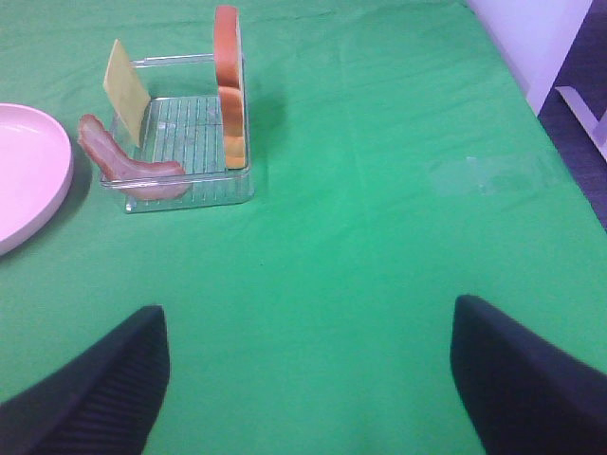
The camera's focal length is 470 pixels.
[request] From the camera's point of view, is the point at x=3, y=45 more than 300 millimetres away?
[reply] yes
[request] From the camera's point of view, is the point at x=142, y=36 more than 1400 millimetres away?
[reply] no
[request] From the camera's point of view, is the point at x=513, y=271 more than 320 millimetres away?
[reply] yes
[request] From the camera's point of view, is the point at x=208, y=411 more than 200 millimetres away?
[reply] yes
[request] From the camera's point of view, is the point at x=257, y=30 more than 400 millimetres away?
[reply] yes
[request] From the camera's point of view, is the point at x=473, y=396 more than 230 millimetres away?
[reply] no
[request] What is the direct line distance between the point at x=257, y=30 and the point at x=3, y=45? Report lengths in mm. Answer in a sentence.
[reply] As the crow flies, the point at x=257, y=30 to the point at x=3, y=45 is 334 millimetres.
